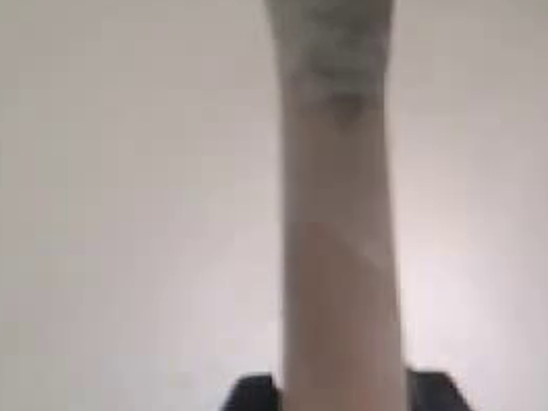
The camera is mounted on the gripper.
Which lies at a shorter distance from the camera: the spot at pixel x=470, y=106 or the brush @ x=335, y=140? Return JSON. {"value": "brush @ x=335, y=140"}
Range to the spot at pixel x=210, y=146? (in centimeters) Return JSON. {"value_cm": 53.4}
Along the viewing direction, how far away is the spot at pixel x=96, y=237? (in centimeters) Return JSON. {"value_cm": 45.5}
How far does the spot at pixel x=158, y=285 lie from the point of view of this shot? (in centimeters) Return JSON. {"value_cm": 43.8}
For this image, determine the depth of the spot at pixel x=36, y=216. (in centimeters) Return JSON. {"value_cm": 45.8}
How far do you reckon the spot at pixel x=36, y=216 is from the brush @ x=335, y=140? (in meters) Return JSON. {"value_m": 0.375}
